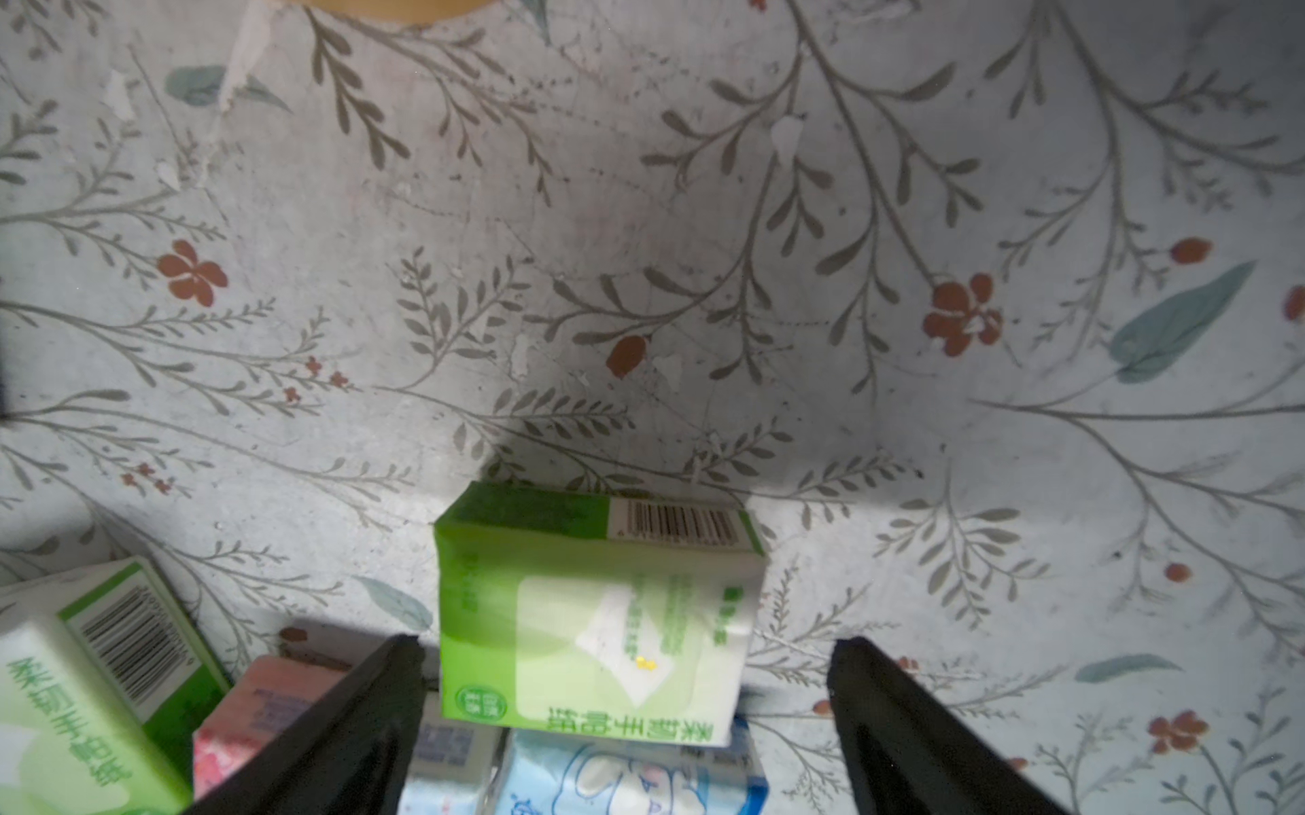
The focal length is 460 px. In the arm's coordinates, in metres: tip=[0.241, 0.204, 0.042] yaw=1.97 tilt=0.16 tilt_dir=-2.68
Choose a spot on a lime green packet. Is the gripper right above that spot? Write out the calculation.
Lime green packet: pixel (600, 595)
Spot straight below the gripper: (636, 632)
Error right in the picture: about -0.008 m
Error up in the picture: about 0.009 m
Picture right, in the arm's axes = (cos(yaw), sin(yaw)) = (cos(1.97), sin(1.97)) = (-0.389, 0.921)
Picture up, in the arm's axes = (-sin(yaw), cos(yaw)) = (-0.921, -0.389)
Move = error right * picture right + error up * picture up = -0.008 * (-0.389, 0.921) + 0.009 * (-0.921, -0.389) = (-0.005, -0.011) m
Target = tip + move = (0.241, 0.204) + (-0.005, -0.011) = (0.236, 0.193) m
Distance to move = sqrt((-0.005)^2 + (-0.011)^2) = 0.012 m
Lined up (within 0.02 m)? 0.012 < 0.02, so yes
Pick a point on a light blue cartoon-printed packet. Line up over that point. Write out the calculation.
Light blue cartoon-printed packet: pixel (564, 773)
Spot straight below the gripper: (636, 632)
Error right in the picture: about -0.019 m
Error up in the picture: about -0.047 m
Picture right, in the arm's axes = (cos(yaw), sin(yaw)) = (cos(1.97), sin(1.97)) = (-0.389, 0.921)
Picture up, in the arm's axes = (-sin(yaw), cos(yaw)) = (-0.921, -0.389)
Move = error right * picture right + error up * picture up = -0.019 * (-0.389, 0.921) + (-0.047) * (-0.921, -0.389) = (0.051, 0.001) m
Target = tip + move = (0.241, 0.204) + (0.051, 0.001) = (0.292, 0.205) m
Distance to move = sqrt(0.051^2 + 0.001^2) = 0.051 m
Already lined up (within 0.02 m)? 0.051 >= 0.02, so no
